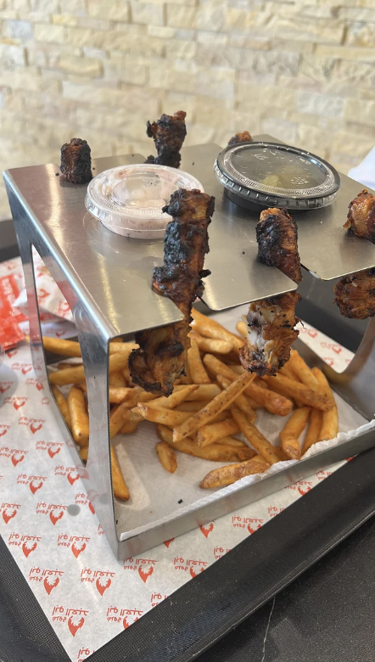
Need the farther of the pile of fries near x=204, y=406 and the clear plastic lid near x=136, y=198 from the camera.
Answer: The pile of fries, I'd say.
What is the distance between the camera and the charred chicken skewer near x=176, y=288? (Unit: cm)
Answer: It's about 33.4 cm away.
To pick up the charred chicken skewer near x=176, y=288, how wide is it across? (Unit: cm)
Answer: Something like 2.5 cm.
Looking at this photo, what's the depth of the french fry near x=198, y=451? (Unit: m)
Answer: About 0.443 m from the camera.
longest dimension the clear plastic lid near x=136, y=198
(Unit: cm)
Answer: Approximately 7.0 cm.
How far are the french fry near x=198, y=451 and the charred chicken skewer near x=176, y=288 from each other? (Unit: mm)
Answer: I'd say 150 mm.
